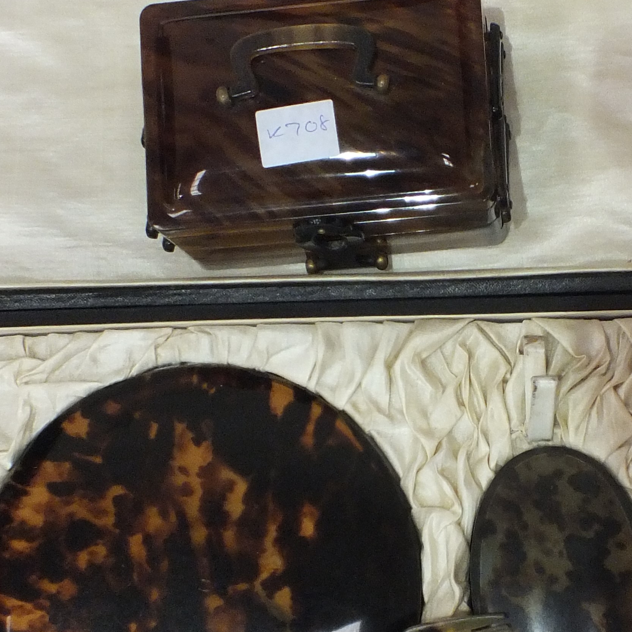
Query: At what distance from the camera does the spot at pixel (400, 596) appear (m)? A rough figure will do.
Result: 0.53
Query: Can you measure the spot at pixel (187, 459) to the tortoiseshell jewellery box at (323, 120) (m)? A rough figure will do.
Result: 0.13
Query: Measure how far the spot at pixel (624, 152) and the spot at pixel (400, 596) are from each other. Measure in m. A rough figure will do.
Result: 0.19
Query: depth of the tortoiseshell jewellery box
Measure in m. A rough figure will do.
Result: 0.50
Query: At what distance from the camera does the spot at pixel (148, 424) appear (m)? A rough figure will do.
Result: 0.53
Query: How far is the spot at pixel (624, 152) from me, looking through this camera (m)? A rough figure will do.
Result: 0.56
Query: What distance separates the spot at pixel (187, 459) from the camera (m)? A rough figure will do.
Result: 0.53
